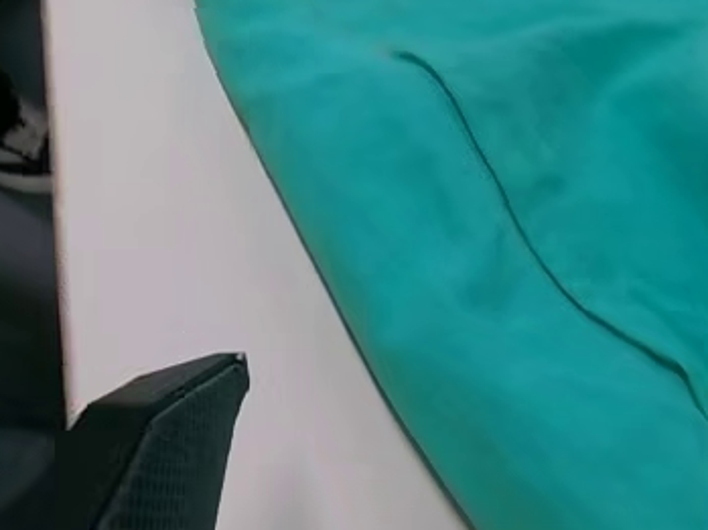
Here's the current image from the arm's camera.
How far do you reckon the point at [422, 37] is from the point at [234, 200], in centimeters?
6.3 centimeters

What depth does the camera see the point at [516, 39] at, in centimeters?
17.9 centimeters

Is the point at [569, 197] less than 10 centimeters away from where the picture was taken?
no

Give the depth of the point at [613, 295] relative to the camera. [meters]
0.142 meters

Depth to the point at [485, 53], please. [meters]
0.175 meters

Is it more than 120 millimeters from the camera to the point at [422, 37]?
yes

